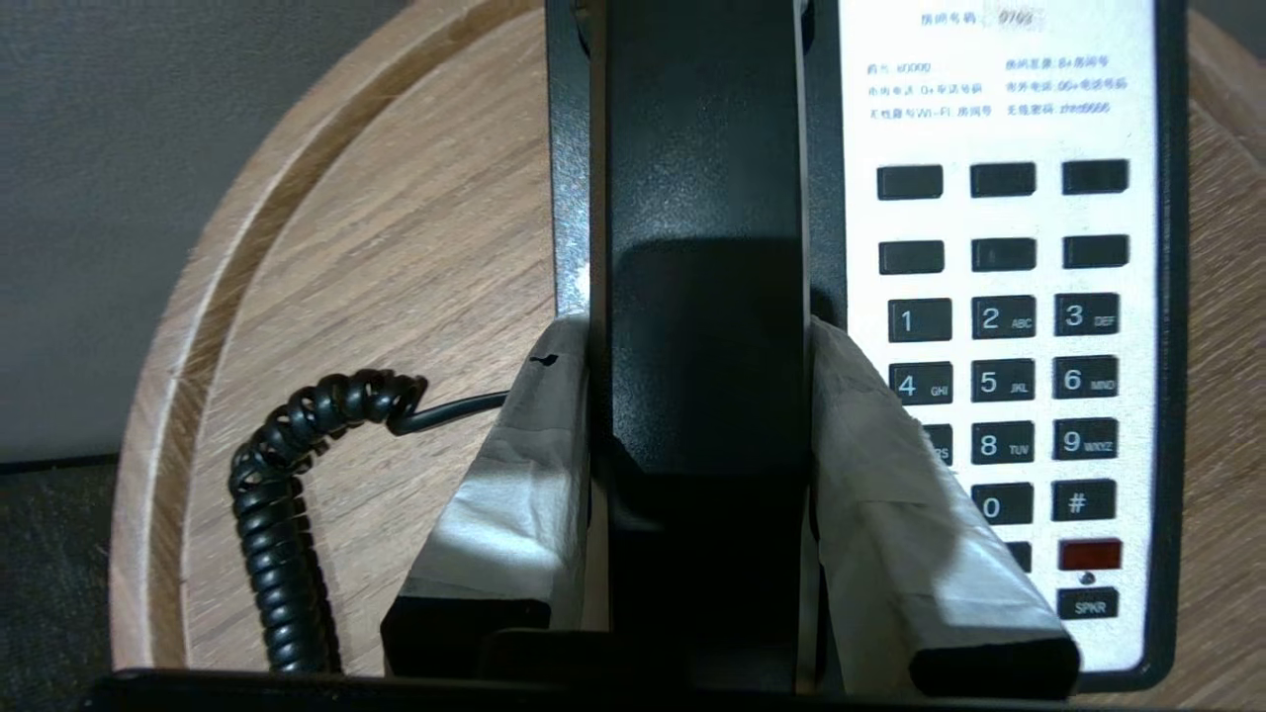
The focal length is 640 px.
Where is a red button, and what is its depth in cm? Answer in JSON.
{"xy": [1090, 553], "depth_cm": 15.3}
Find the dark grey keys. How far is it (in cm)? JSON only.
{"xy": [1003, 381], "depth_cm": 14.9}
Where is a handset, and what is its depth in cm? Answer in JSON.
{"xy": [702, 197], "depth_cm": 9.6}
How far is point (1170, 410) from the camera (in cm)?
15.0
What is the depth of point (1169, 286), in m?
0.148
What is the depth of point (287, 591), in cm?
17.7
